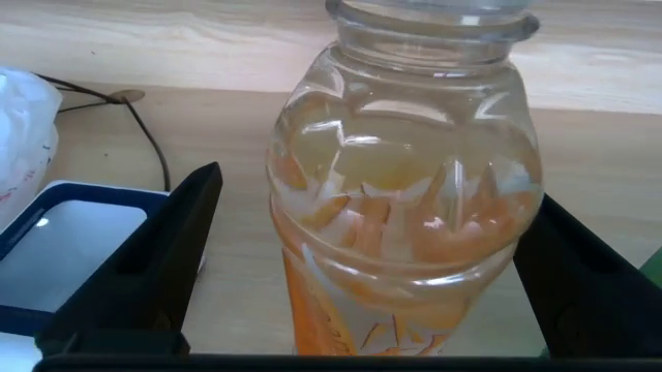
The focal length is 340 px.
Prompt: Give the depth of point (648, 166) relative to the camera. (Unit: mm) A rough figure will do. Digits only.
Response: 396

Prompt: please estimate depth for point (134, 192)
(Unit: mm) A rough figure will do. Digits only.
Response: 223

Prompt: How far from the camera would you say point (39, 287) is in mm? A rough figure will do. Digits only.
Response: 178

Prompt: How much distance separates the camera from point (93, 102) in mm? A rough figure will do. Digits only.
Response: 465

